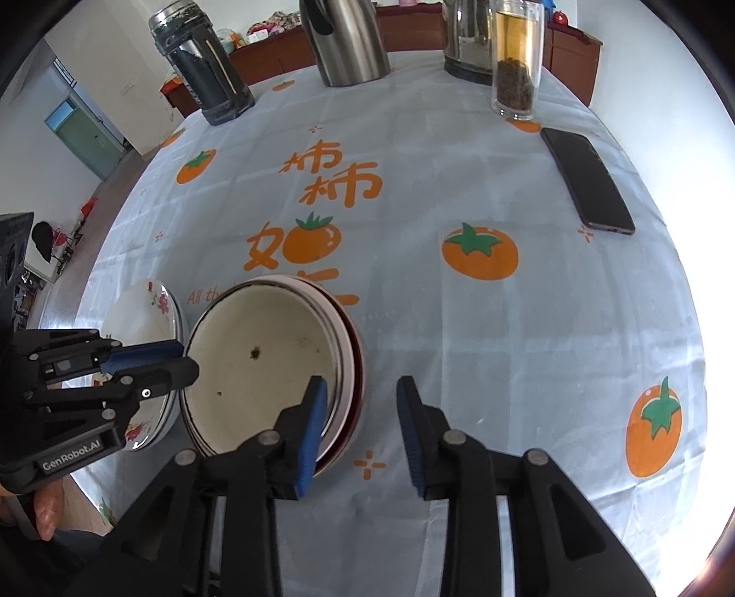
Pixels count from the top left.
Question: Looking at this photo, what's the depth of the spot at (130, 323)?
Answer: Approximately 24.3 centimetres

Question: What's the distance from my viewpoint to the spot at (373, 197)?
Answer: Approximately 25.0 centimetres

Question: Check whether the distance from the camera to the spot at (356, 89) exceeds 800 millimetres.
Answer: No

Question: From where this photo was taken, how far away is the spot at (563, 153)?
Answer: Approximately 21.8 centimetres

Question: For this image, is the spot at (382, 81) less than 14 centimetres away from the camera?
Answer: No

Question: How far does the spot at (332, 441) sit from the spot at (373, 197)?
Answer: Approximately 21.5 centimetres

